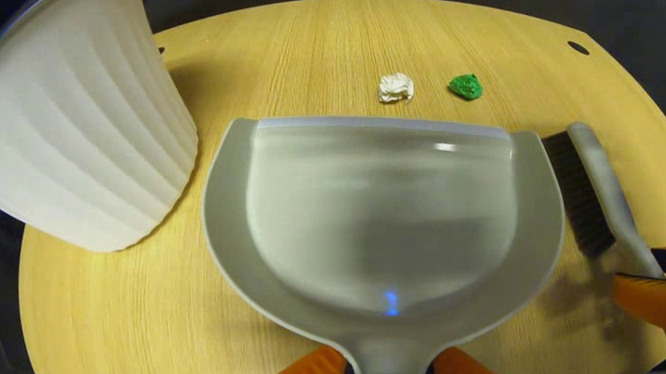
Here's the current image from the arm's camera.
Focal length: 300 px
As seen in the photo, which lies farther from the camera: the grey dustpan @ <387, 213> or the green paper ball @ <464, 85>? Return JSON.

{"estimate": "green paper ball"}

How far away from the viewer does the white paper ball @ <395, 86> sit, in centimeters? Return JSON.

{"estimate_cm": 25.9}

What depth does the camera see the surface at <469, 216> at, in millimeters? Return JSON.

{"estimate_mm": 165}

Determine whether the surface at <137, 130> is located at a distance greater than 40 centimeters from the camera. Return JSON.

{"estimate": false}

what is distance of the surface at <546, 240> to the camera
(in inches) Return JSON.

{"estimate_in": 4.9}

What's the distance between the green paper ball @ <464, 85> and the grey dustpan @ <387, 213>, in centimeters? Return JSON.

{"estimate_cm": 20.2}

